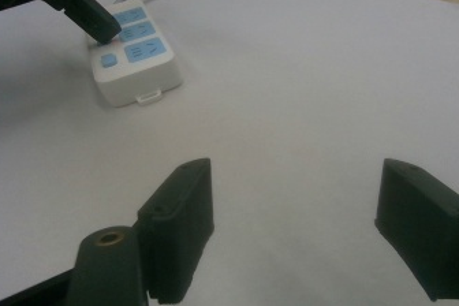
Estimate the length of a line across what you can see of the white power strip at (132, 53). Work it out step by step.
Physical size ≈ 6.6 cm
Endpoints: (93, 73), (162, 38)
Apparent size = √((162 - 93)² + (73 - 38)²) = 77 px
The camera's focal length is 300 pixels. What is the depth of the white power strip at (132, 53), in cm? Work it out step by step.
Depth = focal length × physical size / apparent size = 300 × 6.6 / 77 = 25.7 cm
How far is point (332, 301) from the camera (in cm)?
15.0
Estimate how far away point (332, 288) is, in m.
0.153
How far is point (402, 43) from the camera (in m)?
0.292
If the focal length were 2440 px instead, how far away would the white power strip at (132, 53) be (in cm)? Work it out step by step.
Depth = focal length × physical size / apparent size = 2440 × 6.6 / 77 = 209.1 cm
